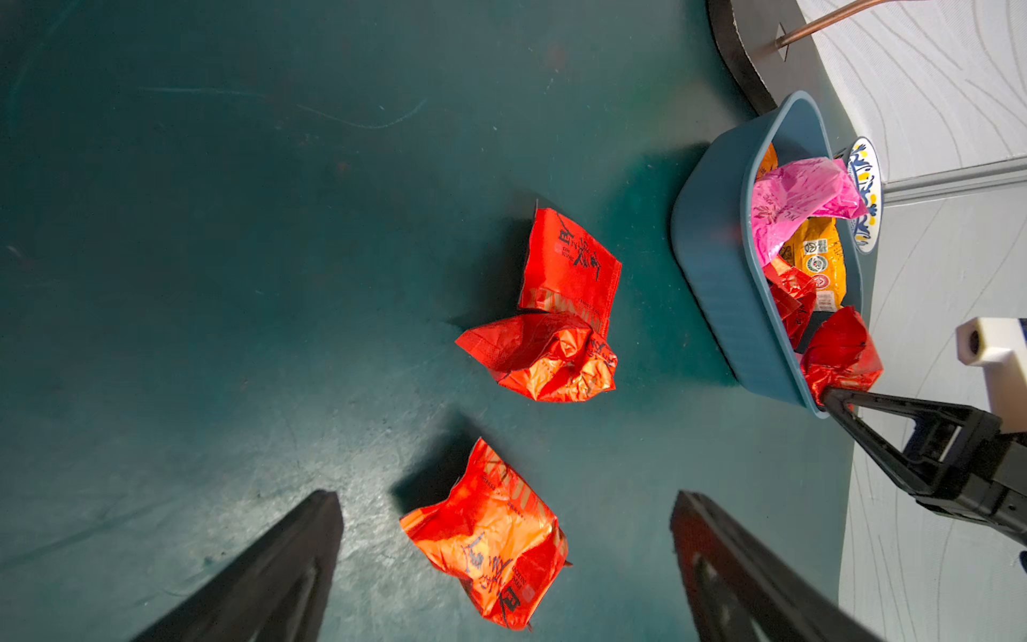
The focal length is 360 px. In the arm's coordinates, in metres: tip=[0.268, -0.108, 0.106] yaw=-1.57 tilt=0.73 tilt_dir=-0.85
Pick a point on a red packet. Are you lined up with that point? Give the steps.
Red packet: pixel (490, 538)
Going straight down, the gripper lands at: (399, 422)
Gap right in the image ≈ 0.034 m
Gap up in the image ≈ -0.051 m
Image right, in the arm's axes = (cos(yaw), sin(yaw)) = (cos(-1.57), sin(-1.57)) = (0.001, -1.000)
Image up, in the arm's axes = (-sin(yaw), cos(yaw)) = (1.000, 0.001)
Move = gap right · image right + gap up · image up = 0.034 · (0.001, -1.000) + (-0.051) · (1.000, 0.001) = (-0.051, -0.034) m
Target = tip + move = (0.268, -0.108) + (-0.051, -0.034) = (0.217, -0.142) m
Distance to move = √((-0.051)² + (-0.034)²) = 0.061 m
Lined up (within 0.02 m)? 0.061 ≥ 0.02, so no
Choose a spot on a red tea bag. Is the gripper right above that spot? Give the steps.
Red tea bag: pixel (840, 362)
Going straight down, the gripper lands at: (399, 422)
Gap right in the image ≈ 0.325 m
Gap up in the image ≈ 0.011 m
Image right, in the arm's axes = (cos(yaw), sin(yaw)) = (cos(-1.57), sin(-1.57)) = (0.001, -1.000)
Image up, in the arm's axes = (-sin(yaw), cos(yaw)) = (1.000, 0.001)
Move = gap right · image right + gap up · image up = 0.325 · (0.001, -1.000) + 0.011 · (1.000, 0.001) = (0.011, -0.325) m
Target = tip + move = (0.268, -0.108) + (0.011, -0.325) = (0.279, -0.433) m
Distance to move = √(0.011² + (-0.325)²) = 0.325 m
Lined up (within 0.02 m)? 0.325 ≥ 0.02, so no
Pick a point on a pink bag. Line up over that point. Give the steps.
Pink bag: pixel (811, 188)
Going straight down, the gripper lands at: (399, 422)
Gap right in the image ≈ 0.264 m
Gap up in the image ≈ 0.130 m
Image right, in the arm's axes = (cos(yaw), sin(yaw)) = (cos(-1.57), sin(-1.57)) = (0.001, -1.000)
Image up, in the arm's axes = (-sin(yaw), cos(yaw)) = (1.000, 0.001)
Move = gap right · image right + gap up · image up = 0.264 · (0.001, -1.000) + 0.130 · (1.000, 0.001) = (0.130, -0.264) m
Target = tip + move = (0.268, -0.108) + (0.130, -0.264) = (0.398, -0.372) m
Distance to move = √(0.130² + (-0.264)²) = 0.294 m
Lined up before moving (within 0.02 m)? 0.294 ≥ 0.02, so no
